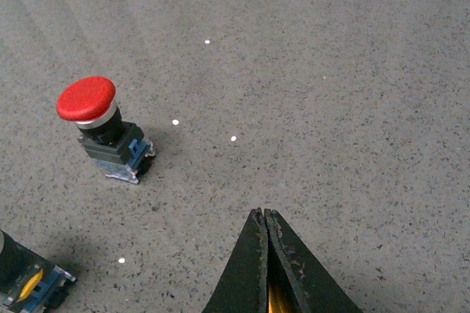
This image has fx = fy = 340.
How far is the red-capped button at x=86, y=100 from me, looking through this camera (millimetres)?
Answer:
212 mm.
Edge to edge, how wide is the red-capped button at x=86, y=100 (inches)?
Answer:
1.5 in.
